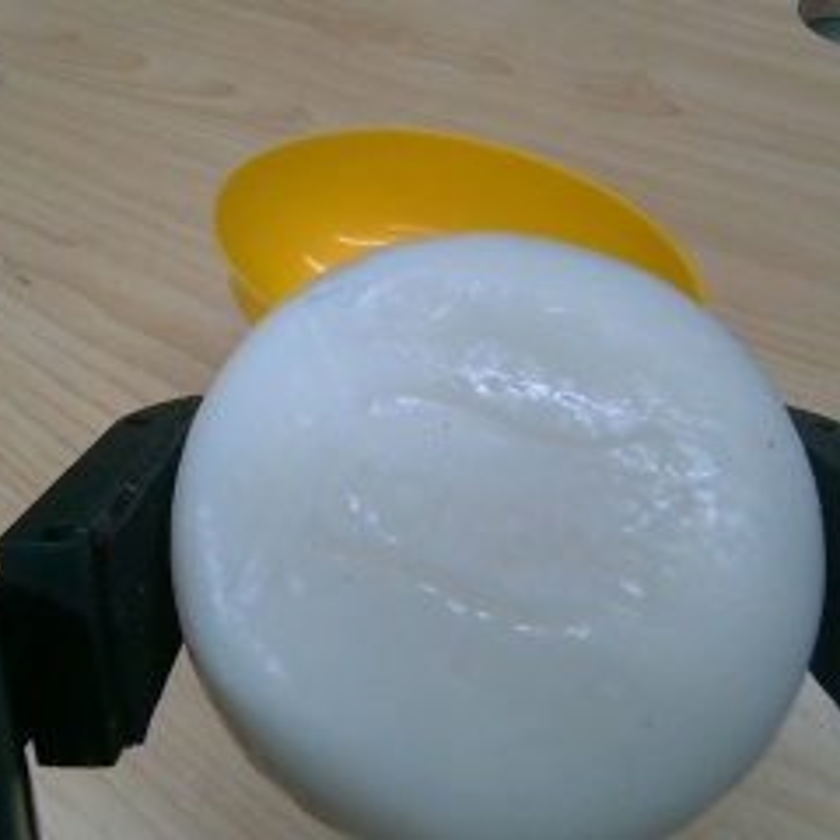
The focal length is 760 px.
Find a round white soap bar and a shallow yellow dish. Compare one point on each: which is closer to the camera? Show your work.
Round white soap bar: at (498, 516), depth ≈ 6.9 cm
Shallow yellow dish: at (344, 190), depth ≈ 21.2 cm
Compare the depths: 6.9 < 21.2
Closer to the camera: round white soap bar
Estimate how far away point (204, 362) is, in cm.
23.9
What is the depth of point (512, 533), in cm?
6.9
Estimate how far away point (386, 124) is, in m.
0.29
